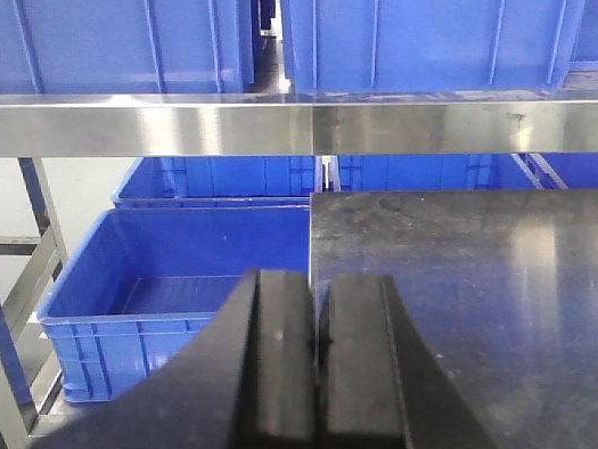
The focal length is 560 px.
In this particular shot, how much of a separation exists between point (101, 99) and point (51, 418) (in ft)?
1.835

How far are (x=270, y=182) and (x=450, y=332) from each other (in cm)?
107.0

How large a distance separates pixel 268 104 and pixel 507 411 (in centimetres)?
36.6

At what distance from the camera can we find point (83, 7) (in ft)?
1.868

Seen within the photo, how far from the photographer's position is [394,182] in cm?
127.3

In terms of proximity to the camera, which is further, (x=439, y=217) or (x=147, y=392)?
(x=439, y=217)

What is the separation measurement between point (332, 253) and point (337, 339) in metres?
0.429

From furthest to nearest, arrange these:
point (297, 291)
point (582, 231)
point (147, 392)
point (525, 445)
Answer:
point (582, 231), point (525, 445), point (297, 291), point (147, 392)

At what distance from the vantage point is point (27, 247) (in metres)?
1.612

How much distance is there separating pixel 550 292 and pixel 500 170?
0.807 metres

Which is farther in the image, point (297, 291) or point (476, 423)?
point (297, 291)

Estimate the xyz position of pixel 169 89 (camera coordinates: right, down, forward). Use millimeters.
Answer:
(-145, -151, 619)

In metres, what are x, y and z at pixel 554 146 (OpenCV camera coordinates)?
(0.269, -0.083, 0.589)

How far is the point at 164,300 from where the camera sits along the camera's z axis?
1.142 metres

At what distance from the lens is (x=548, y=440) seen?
0.349m

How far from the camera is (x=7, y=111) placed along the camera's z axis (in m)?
0.581

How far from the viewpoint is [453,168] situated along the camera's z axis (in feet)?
4.202

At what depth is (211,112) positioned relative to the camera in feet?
1.913

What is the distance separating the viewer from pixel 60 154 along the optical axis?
0.602m

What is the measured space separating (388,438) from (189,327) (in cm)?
80.3

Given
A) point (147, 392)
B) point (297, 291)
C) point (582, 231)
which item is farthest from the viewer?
point (582, 231)

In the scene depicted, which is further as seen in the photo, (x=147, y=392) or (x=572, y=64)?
(x=572, y=64)

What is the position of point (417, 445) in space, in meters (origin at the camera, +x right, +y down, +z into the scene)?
(0.014, 0.026, 0.069)
